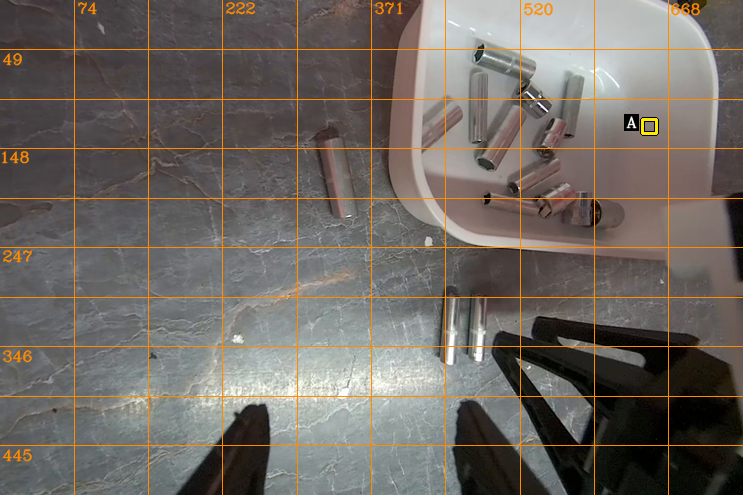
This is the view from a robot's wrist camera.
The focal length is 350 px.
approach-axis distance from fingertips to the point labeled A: 0.235 meters
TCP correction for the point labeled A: right by 0.244 meters, up by 0.021 meters
